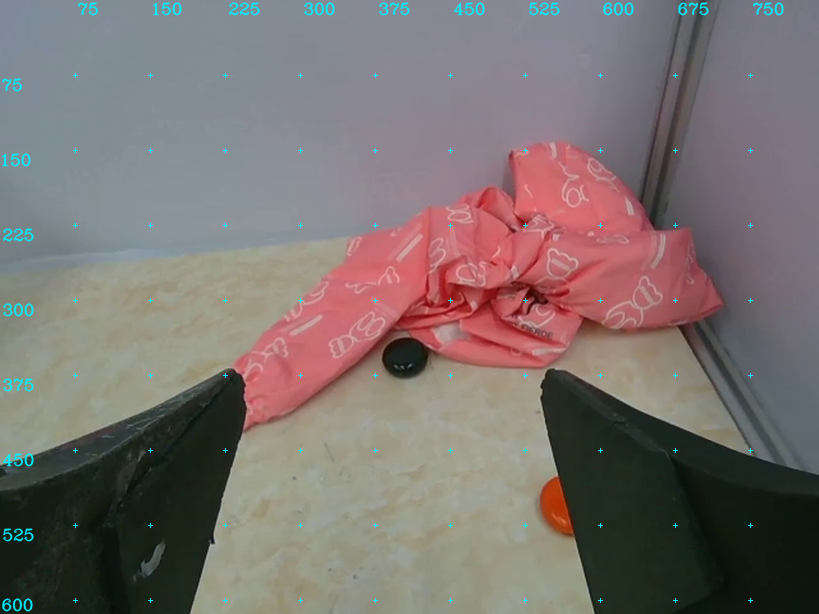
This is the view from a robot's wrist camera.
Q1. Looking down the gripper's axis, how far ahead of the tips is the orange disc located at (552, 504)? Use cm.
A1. 5.6 cm

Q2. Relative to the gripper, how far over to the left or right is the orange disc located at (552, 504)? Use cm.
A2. right 11.7 cm

